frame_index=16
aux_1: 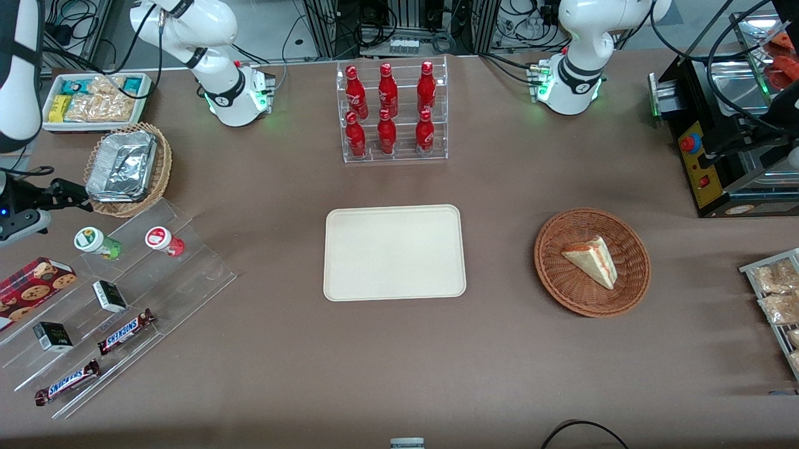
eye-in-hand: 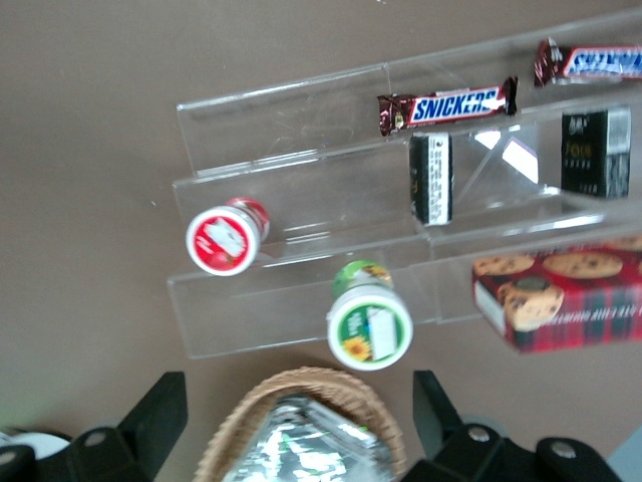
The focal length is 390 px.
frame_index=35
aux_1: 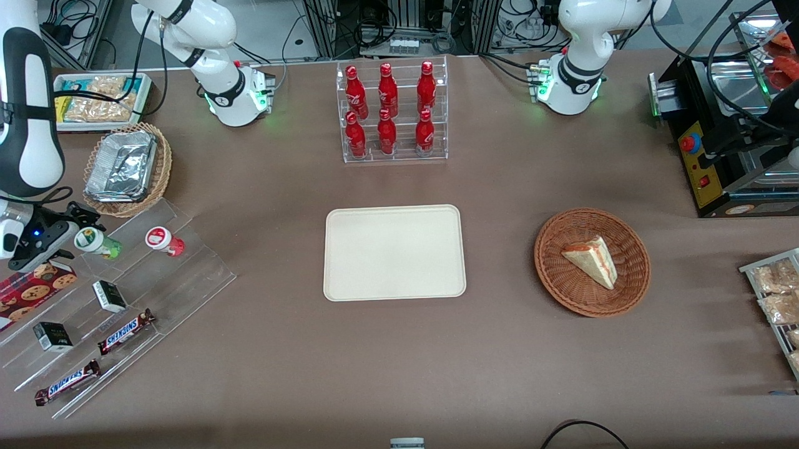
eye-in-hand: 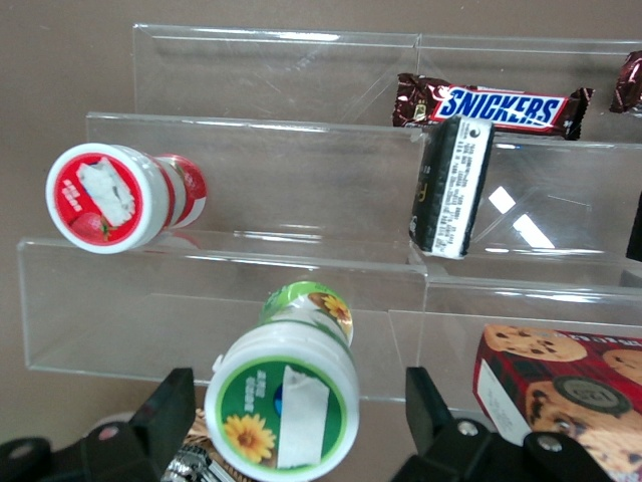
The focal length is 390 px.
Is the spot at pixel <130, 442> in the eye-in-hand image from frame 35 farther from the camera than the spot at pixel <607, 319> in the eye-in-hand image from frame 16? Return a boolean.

false

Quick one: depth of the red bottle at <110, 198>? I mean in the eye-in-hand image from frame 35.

18.7 cm

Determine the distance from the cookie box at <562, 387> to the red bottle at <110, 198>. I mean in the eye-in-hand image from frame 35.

21.4 cm

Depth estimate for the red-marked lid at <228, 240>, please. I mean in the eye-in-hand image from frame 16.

30.4 cm

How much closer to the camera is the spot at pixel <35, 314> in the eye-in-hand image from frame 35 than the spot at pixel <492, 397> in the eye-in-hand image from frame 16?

30.3 cm

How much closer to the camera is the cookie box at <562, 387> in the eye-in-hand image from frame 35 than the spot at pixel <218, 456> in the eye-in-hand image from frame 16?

35.8 cm

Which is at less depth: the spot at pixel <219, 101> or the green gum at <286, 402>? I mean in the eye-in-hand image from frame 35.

the green gum at <286, 402>

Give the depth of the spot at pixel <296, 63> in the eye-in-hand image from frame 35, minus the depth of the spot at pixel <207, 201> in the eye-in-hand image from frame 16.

-13.4 cm

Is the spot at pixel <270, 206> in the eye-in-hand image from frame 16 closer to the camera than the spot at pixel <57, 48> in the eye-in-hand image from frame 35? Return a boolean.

false

